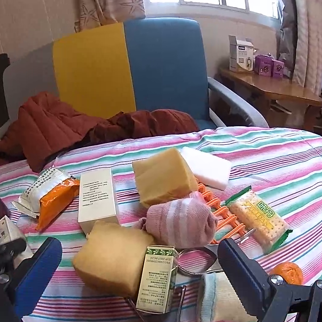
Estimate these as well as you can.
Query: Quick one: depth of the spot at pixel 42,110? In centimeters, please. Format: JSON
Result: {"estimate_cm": 40.1}
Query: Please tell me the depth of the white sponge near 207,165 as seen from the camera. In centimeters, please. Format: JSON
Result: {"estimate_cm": 31.0}
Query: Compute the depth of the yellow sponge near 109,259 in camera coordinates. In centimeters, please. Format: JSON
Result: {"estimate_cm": 15.8}
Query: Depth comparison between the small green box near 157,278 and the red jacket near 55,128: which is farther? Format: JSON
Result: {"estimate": "red jacket"}
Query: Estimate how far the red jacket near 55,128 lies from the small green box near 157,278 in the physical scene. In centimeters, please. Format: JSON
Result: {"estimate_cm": 40.0}
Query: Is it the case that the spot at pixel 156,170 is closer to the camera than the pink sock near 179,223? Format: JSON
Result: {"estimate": false}
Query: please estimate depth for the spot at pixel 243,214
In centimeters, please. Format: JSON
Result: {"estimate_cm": 24.1}
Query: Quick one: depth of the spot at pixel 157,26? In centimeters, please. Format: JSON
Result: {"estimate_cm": 72.4}
